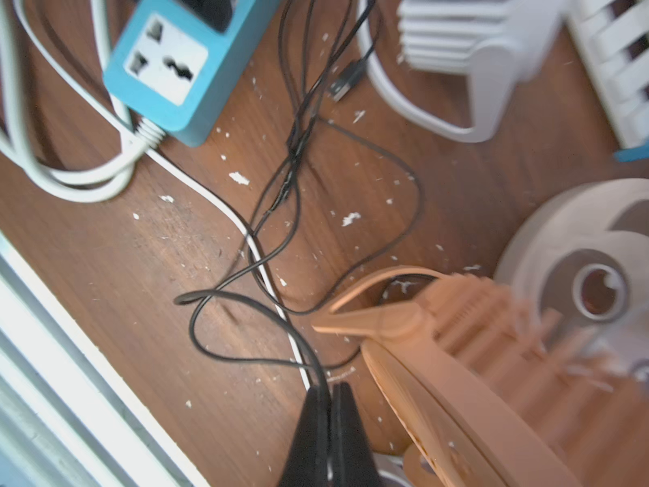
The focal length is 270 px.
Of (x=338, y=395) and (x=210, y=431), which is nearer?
(x=338, y=395)

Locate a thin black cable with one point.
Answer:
(255, 303)

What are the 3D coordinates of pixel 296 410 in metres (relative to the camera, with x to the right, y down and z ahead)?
(-0.022, 0.120, 0.209)

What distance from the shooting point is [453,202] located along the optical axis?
0.21 meters

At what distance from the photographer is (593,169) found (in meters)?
0.23

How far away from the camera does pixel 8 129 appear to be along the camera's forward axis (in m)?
0.17

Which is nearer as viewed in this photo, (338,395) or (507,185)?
(338,395)

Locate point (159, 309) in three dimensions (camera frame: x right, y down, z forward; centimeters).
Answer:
(-11.7, 4.4, 18.8)

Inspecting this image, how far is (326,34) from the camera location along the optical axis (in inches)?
7.46

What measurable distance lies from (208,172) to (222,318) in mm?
97

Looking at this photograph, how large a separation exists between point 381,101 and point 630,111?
7.32 inches

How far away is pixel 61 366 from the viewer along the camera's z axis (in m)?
0.18

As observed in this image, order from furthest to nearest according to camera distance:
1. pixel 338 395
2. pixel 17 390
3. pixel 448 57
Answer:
pixel 17 390, pixel 448 57, pixel 338 395

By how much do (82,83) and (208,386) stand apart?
0.684 ft

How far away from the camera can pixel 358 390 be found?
0.22m

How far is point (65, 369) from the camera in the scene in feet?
0.60

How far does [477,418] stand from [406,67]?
0.20 meters

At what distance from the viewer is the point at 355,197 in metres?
0.20
